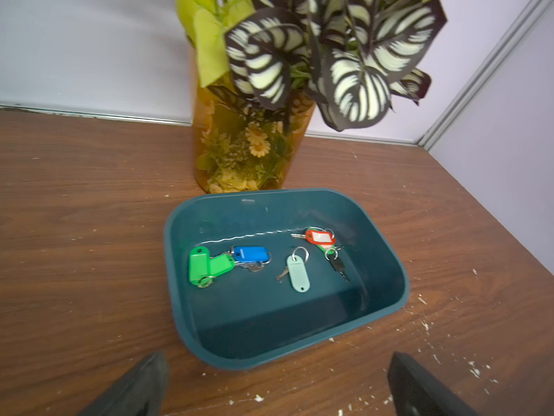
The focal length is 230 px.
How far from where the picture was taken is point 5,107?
33.8cm

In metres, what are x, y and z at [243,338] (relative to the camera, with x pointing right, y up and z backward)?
(-0.033, -0.122, -0.227)

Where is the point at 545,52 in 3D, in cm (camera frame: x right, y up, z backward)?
(55.5, 30.1, -51.1)

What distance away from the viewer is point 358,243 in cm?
31.8

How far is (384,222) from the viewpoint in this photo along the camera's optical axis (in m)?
0.426

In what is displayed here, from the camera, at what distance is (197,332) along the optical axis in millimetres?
217

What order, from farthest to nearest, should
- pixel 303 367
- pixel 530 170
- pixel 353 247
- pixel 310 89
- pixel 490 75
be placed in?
pixel 490 75 > pixel 530 170 > pixel 353 247 > pixel 303 367 > pixel 310 89

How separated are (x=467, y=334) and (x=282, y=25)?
41.4 cm

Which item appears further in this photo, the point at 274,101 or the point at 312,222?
the point at 312,222

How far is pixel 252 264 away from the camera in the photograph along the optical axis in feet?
0.923

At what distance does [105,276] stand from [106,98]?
30.9 centimetres

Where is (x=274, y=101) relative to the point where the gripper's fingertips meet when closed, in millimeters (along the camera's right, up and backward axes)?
(0, 124, -73)

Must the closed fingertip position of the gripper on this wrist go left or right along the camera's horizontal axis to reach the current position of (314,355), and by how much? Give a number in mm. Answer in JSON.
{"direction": "right", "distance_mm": 41}

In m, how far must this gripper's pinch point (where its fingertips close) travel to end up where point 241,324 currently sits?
0.157

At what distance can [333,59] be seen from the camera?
0.159 meters

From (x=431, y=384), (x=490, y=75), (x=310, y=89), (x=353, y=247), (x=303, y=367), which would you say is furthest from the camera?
(x=490, y=75)

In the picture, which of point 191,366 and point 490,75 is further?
point 490,75

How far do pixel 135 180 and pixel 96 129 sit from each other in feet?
0.407

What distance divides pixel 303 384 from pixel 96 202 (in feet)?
0.991

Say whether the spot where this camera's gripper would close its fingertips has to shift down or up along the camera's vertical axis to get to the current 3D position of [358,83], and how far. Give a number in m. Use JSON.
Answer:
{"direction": "up", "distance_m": 0.133}

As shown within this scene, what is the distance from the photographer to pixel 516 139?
547 millimetres

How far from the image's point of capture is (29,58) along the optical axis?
1.093 ft

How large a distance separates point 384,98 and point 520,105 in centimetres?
61.0

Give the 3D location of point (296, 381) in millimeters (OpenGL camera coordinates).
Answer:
(19, -157, -218)

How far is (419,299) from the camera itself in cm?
33.5

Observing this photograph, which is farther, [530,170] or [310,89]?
[530,170]

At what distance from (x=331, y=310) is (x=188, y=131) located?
1.200 feet
